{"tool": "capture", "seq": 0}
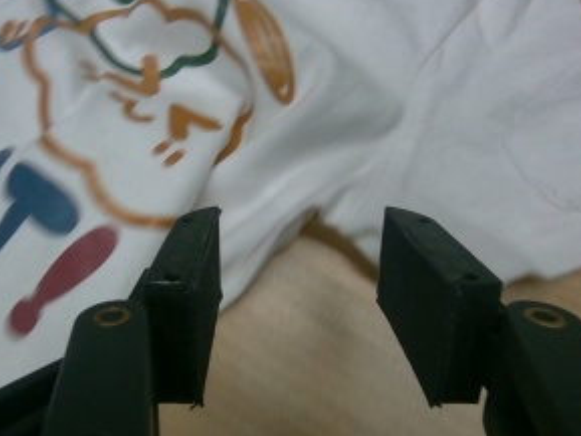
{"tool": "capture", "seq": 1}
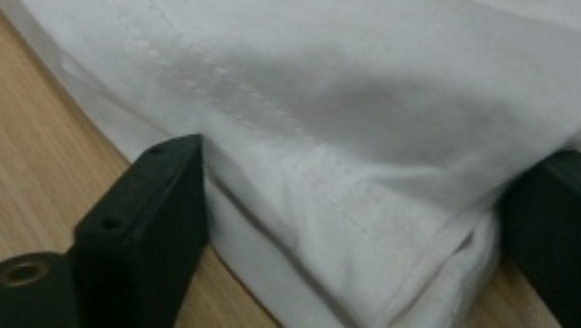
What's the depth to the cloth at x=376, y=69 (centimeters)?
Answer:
8.2 centimeters
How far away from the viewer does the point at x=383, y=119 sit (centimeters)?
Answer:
8.4 centimeters
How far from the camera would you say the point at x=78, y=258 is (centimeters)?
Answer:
6.5 centimeters
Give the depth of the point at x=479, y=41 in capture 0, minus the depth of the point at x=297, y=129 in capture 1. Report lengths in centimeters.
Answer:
9.1 centimeters
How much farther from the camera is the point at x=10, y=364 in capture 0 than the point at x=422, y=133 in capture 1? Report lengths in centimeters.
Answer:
2.4 centimeters
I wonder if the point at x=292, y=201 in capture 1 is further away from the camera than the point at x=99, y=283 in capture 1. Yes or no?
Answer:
yes
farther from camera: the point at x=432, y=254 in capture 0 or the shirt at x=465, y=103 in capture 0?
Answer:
the shirt at x=465, y=103 in capture 0
